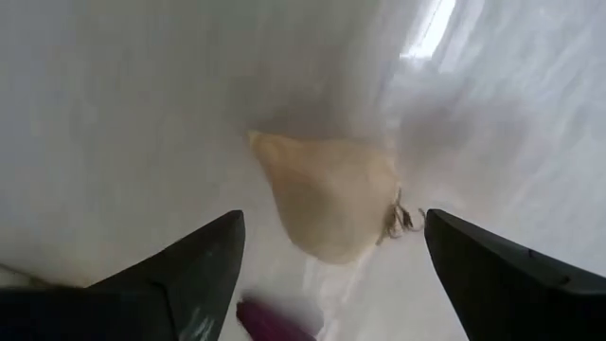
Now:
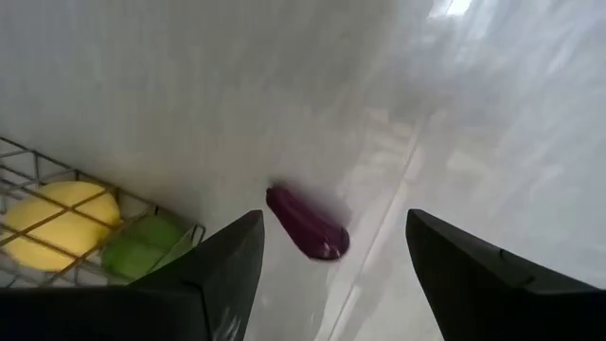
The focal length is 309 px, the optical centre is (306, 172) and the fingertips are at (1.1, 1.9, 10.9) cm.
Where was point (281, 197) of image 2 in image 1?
[251, 314]
